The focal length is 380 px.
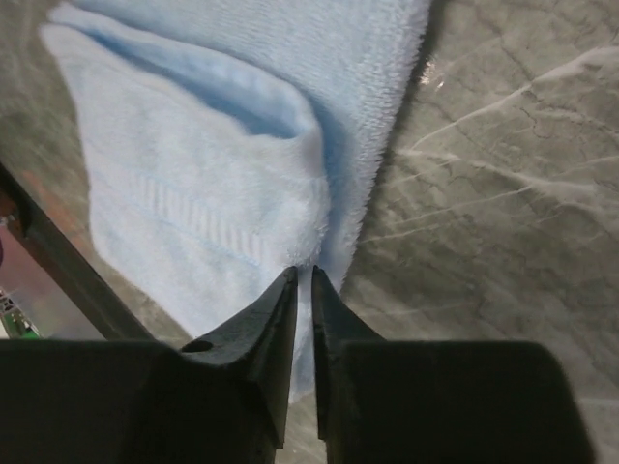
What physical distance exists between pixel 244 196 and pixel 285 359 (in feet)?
0.227

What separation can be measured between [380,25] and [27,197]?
1.353 feet

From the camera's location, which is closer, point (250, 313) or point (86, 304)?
point (250, 313)

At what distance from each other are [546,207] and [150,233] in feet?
0.635

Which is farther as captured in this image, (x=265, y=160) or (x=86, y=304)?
(x=86, y=304)

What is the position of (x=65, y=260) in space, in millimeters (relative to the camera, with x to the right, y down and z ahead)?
(-265, 32, 396)

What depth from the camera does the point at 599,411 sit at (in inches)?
5.04

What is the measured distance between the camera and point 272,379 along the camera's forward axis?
89 mm

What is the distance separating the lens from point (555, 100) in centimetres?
9.4

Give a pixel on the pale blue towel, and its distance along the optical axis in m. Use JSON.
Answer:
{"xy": [194, 193], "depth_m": 0.177}

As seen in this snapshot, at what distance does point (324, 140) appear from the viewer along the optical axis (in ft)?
0.425

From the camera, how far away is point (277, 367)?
9.7cm

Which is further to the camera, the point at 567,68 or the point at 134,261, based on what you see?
the point at 134,261

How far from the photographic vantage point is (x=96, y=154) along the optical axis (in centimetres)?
21.2

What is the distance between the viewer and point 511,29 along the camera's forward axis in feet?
0.301

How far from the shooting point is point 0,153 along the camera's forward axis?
1.186 ft

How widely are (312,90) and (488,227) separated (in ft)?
0.234

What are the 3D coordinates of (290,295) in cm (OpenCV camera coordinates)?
(-0.9, 2.2, 12.9)
